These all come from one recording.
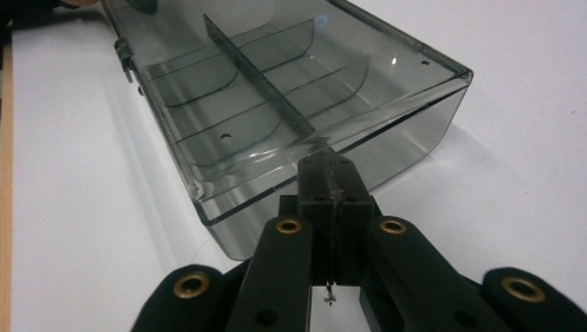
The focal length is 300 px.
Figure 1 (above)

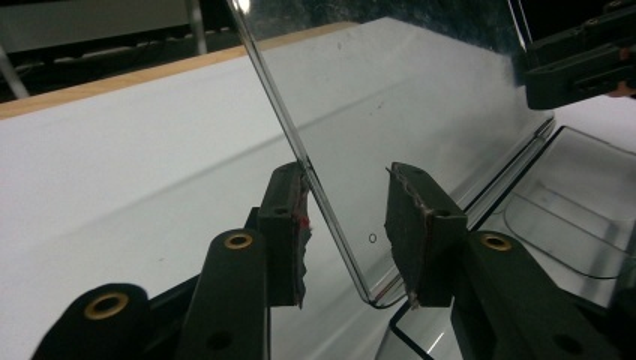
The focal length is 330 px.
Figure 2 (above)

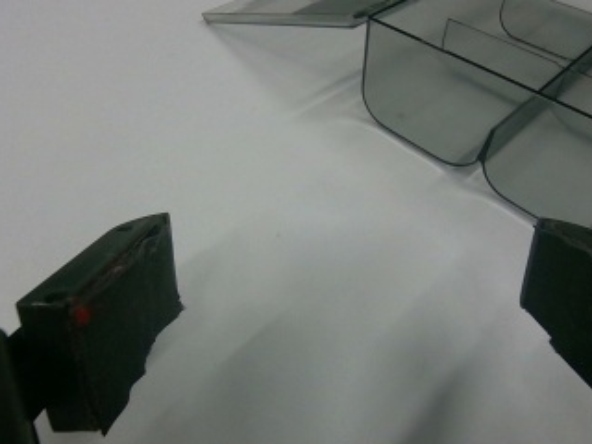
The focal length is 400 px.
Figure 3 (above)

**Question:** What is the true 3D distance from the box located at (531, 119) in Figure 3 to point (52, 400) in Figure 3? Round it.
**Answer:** Straight-line distance, the box located at (531, 119) in Figure 3 to point (52, 400) in Figure 3: 14 cm.

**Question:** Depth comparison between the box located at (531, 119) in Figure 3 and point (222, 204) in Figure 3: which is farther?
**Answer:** Of the box located at (531, 119) in Figure 3 and point (222, 204) in Figure 3, the camera is farther from point (222, 204) in Figure 3.

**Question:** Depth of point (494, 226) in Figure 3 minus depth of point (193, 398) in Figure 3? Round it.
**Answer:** Subtracting the depth of point (193, 398) in Figure 3 from that of point (494, 226) in Figure 3 gives 3 cm.

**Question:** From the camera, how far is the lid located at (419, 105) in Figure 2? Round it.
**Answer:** The scene depth at the lid located at (419, 105) in Figure 2 is 14 cm.

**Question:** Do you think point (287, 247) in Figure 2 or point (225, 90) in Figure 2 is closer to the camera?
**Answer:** Out of point (287, 247) in Figure 2 and point (225, 90) in Figure 2, closest to the camera is point (287, 247) in Figure 2.

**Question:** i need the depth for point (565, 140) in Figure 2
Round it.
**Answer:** In camera coordinates, point (565, 140) in Figure 2 has a depth of 19 cm.

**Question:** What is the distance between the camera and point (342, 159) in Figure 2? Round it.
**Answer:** Looking through the camera, point (342, 159) in Figure 2 is about 10 cm away.

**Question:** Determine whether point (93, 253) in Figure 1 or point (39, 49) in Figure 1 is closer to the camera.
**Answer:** Weighing point (93, 253) in Figure 1 against point (39, 49) in Figure 1 for camera distance, the nearer is point (93, 253) in Figure 1.

